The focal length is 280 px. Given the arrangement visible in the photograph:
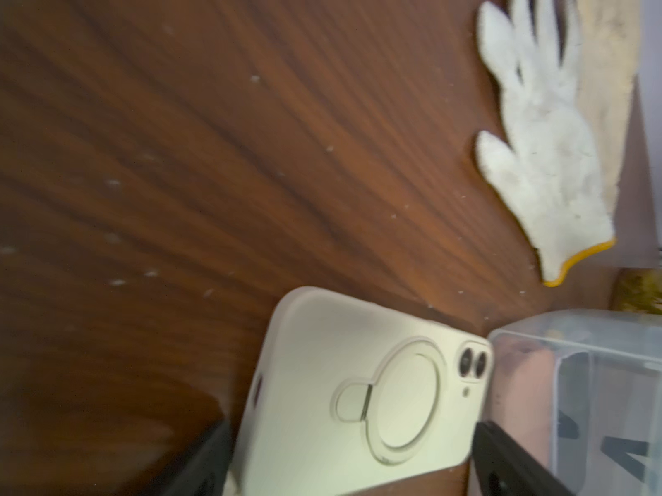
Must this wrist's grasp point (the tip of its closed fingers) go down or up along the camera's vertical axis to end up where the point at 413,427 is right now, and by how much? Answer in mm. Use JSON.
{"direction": "down", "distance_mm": 28}

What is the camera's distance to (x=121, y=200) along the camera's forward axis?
0.080 meters

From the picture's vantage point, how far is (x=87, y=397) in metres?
0.076

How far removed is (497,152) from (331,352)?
0.489ft

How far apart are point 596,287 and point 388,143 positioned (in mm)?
357

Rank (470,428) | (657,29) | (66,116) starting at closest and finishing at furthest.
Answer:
(66,116), (470,428), (657,29)

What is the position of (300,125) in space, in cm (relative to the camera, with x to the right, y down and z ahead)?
(-1.1, -4.2, 10.6)

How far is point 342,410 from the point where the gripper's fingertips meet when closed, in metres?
0.018

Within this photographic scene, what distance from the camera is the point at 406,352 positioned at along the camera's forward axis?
4.96 inches

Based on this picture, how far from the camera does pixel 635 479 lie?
11.2 cm

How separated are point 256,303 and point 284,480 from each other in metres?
0.062

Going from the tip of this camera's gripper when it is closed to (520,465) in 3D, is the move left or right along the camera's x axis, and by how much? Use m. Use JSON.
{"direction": "right", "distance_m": 0.043}

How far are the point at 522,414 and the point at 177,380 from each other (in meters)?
0.189

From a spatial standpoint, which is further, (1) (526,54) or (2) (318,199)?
(1) (526,54)

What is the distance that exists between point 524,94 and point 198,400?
0.767 feet

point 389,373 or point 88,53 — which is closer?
point 88,53

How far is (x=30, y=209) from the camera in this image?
0.232 feet

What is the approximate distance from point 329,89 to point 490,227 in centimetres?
13.4

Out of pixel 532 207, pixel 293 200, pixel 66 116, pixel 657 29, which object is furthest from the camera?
pixel 657 29

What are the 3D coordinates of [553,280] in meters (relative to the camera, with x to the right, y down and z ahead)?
(0.188, 0.026, 0.222)

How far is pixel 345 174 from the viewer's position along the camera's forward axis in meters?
0.117

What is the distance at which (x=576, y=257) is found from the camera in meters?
0.219

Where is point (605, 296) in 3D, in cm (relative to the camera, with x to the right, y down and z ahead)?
(35.7, 5.9, 33.6)

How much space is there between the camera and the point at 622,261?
0.371 meters

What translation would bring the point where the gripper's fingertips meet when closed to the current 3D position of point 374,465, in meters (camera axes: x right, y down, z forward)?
(0.014, 0.036, 0.028)

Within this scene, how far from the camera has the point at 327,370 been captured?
0.105 metres
